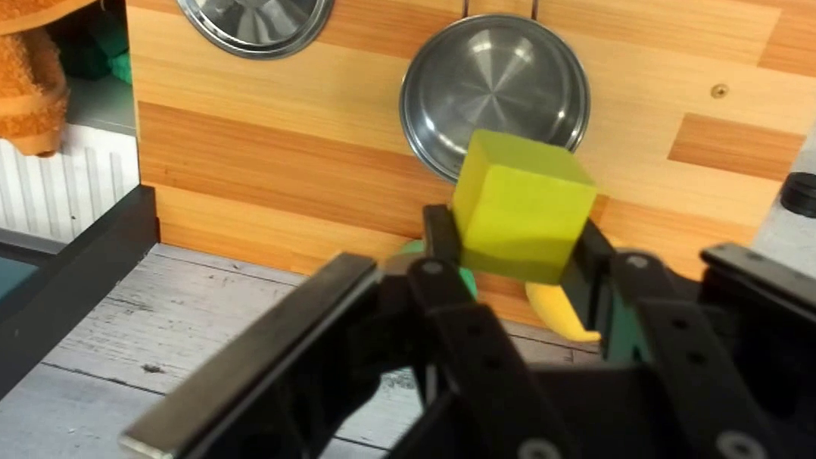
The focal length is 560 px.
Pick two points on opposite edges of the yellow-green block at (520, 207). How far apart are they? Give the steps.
Real size: about 4.1 cm
Opposite edges: (503, 276), (538, 142)
Size in pixels = sqrt((538 - 503)^2 + (276 - 142)^2) = 138 px
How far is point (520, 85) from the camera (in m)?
0.317
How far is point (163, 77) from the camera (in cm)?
35.8
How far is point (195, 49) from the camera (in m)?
0.345
